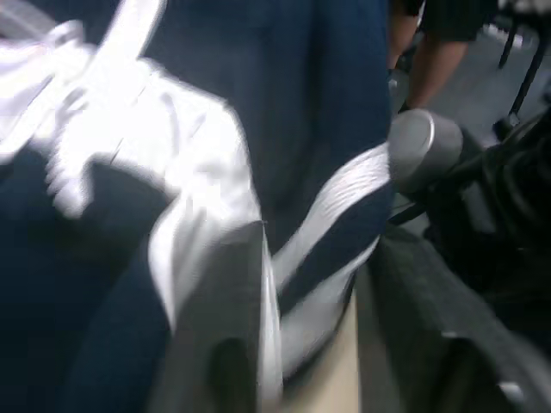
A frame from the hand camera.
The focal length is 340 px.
What depth would a depth sensor at the camera report for the spot at pixel (x=377, y=223) in centimeters? Leave out the unit.
8.1
What depth does the camera see the spot at pixel (x=334, y=244) at in centimeters? Leave out the unit.
8.4
I'm wondering how far the spot at pixel (x=334, y=244) is from the spot at pixel (x=295, y=319). Answer in centimeters. Leave out the unit.
2.3
From the camera, how far is the spot at pixel (x=295, y=319) in centimeters? Leave out the unit.
8.9
Out of the spot at pixel (x=529, y=351) and the spot at pixel (x=326, y=329), which is closer in?
spot at pixel (x=529, y=351)
